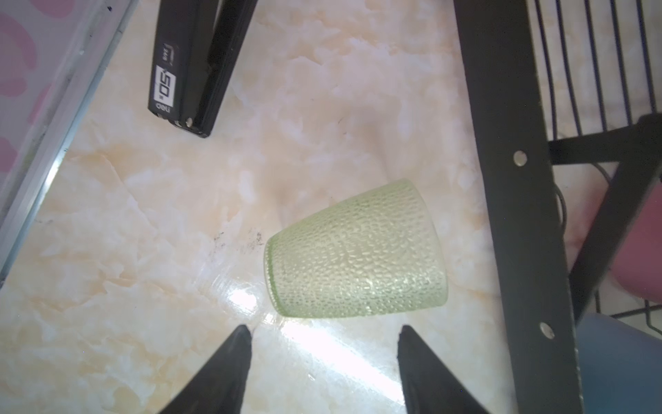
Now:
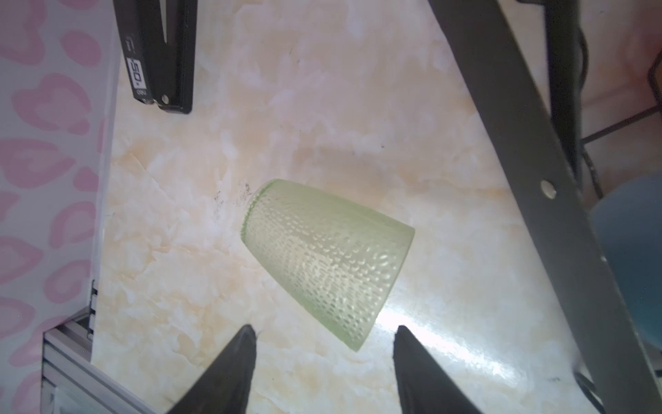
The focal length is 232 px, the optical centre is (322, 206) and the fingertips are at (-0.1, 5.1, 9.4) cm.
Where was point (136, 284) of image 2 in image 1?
[63, 318]
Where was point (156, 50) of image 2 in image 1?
[196, 69]
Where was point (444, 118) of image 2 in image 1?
[456, 226]
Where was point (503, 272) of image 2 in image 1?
[473, 358]
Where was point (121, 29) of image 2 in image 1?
[161, 33]
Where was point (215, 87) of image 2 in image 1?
[247, 122]
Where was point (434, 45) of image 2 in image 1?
[462, 168]
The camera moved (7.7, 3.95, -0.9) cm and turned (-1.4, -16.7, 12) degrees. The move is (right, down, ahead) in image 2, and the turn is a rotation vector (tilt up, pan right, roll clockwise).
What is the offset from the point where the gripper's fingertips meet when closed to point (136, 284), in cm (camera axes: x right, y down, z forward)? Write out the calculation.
In image 1: (63, 318)
Lens distortion: small
With the camera's turn undone = (63, 318) rotated by (1.4, 16.7, -12) degrees = (202, 323)
Disparity in x = 202 - 136 = 66 px
Pixels from centre = 202 - 322 = -120 px
Depth = (focal length · move right - pixels from centre · move ahead) / disparity = (232 · 7.7 - (-120) · (-0.9)) / 66 = (1786.4 - 108) / 66 = 1678.4 / 66 = 25.4 cm
Right of the camera ≈ -20.4 cm
Down from the camera ≈ 8.0 cm
Offset = (right, down, depth) - fingertips = (-20.4, 8.0, 25.4) - (-0.1, 5.1, 9.4) = (-20.3, 2.9, 16.0) cm
Would the fingertips close on that exact spot? no
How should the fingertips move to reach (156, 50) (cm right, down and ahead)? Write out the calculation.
In image 1: (196, 69)
Lens distortion: small
With the camera's turn undone = (196, 69) rotated by (1.4, 16.7, -12) degrees = (250, 98)
Disparity in x = 250 - 156 = 94 px
Pixels from centre = 250 - 322 = -72 px
Depth = (focal length · move right - pixels from centre · move ahead) / disparity = (232 · 7.7 - (-72) · (-0.9)) / 94 = (1786.4 - 64.8) / 94 = 1721.6 / 94 = 18.3 cm
Right of the camera ≈ -13.1 cm
Down from the camera ≈ -11.6 cm
Offset = (right, down, depth) - fingertips = (-13.1, -11.6, 18.3) - (-0.1, 5.1, 9.4) = (-13.0, -16.7, 8.9) cm
Would the fingertips close on that exact spot? no
